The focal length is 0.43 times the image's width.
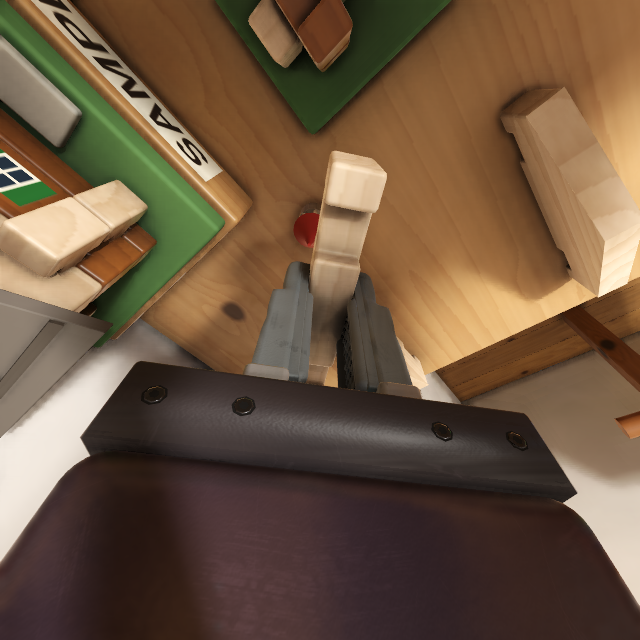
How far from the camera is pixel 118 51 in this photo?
0.181 metres

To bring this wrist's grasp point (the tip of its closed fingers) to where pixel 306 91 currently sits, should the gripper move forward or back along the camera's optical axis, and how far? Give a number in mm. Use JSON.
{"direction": "forward", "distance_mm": 23}

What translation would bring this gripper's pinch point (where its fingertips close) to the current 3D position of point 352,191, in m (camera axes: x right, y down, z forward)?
(0.008, -0.030, -0.051)

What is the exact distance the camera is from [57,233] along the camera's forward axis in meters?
0.118

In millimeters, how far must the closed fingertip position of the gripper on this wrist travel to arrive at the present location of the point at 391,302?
149

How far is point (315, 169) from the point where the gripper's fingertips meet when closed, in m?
0.117

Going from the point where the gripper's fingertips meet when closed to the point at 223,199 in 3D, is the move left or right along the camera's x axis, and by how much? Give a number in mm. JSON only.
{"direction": "left", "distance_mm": 66}

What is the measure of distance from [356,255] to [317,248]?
1.7 centimetres

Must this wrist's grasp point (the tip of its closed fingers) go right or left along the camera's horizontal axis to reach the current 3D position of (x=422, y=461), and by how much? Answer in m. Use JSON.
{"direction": "right", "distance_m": 0.017}

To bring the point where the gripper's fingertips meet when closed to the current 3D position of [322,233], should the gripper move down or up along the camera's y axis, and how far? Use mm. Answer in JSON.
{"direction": "up", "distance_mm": 20}

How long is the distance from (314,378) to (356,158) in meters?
0.113

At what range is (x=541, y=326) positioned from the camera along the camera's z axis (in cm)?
128.5

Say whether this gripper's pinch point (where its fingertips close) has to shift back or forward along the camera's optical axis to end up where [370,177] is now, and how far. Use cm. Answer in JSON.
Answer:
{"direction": "back", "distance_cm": 5.3}

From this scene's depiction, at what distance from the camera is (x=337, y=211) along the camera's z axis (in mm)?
115

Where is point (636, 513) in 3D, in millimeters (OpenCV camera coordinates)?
(1044, 638, 965)

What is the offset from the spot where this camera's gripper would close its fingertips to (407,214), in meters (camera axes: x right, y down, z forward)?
(0.067, -0.070, 0.082)

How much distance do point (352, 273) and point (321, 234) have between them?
2.0 cm

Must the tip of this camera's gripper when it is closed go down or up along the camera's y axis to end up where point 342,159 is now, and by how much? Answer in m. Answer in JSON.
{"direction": "up", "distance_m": 0.042}

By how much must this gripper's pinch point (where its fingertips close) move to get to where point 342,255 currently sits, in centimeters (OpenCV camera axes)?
(0.7, -1.2, -2.8)

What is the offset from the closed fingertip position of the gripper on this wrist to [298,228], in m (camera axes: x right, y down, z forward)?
(-0.018, -0.049, 0.054)
